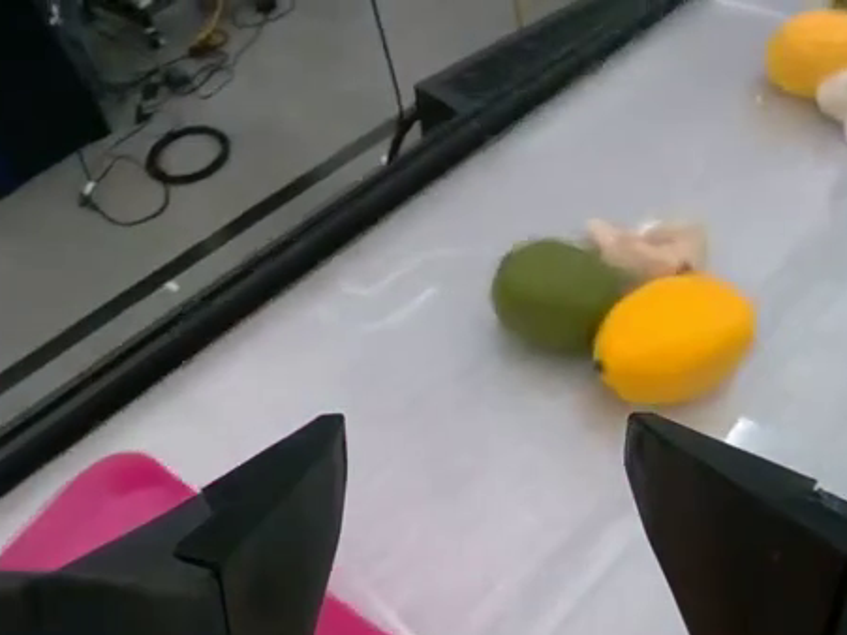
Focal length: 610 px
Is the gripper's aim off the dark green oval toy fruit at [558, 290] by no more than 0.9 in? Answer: No.
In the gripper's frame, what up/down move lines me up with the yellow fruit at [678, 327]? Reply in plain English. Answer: In the gripper's own frame, the vertical correction needed to align with the yellow fruit at [678, 327] is 0.8 in down.
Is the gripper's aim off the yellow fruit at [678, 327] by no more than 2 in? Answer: No.
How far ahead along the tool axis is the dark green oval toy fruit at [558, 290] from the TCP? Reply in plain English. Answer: Depth-wise, along the approach, the dark green oval toy fruit at [558, 290] lies in front of the fingers by 6.4 in.
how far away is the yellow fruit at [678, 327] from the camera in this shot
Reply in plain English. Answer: The depth of the yellow fruit at [678, 327] is 9.5 in.
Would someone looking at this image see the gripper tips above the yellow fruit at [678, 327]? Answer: No.
